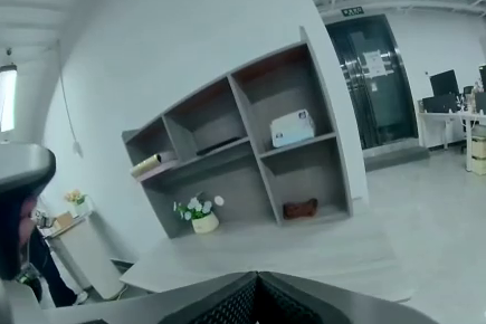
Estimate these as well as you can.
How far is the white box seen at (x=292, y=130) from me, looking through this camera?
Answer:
The white box seen at (x=292, y=130) sits about 19.4 inches away.
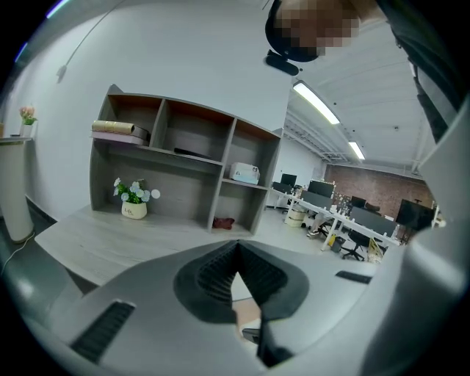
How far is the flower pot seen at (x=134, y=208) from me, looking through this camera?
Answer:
The flower pot seen at (x=134, y=208) sits about 15.4 inches away.
